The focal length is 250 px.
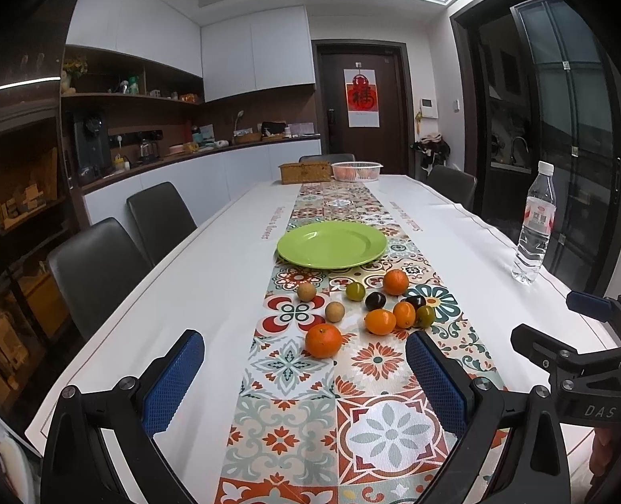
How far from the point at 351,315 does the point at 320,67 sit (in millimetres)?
2595

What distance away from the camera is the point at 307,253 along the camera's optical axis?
479 mm

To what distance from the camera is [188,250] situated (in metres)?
0.567

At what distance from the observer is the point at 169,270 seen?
0.478 meters

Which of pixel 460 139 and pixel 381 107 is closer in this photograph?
pixel 460 139

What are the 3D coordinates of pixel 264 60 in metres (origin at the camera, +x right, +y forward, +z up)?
(-0.384, 1.637, 1.685)

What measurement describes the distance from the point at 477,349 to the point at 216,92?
95.81 inches

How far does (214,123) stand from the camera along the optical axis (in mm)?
2140

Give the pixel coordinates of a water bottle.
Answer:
(535, 230)

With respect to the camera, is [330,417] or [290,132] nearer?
[330,417]

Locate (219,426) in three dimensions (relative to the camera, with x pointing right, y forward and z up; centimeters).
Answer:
(-8.7, 17.9, -16.7)

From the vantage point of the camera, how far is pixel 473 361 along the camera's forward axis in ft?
0.708

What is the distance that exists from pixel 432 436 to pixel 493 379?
0.102 metres

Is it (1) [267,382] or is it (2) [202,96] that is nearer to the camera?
(1) [267,382]

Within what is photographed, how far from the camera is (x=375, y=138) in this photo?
93.13 inches

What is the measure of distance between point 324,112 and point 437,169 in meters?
1.640

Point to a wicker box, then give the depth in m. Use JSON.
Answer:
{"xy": [305, 173], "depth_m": 1.192}

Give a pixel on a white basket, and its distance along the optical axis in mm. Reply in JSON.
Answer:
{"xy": [356, 170], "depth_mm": 1141}

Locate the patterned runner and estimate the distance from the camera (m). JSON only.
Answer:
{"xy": [291, 374], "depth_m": 0.240}

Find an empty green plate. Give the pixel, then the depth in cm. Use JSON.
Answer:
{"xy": [332, 245], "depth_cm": 50.5}

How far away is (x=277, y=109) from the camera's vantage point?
2098 millimetres

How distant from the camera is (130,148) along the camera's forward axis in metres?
1.271
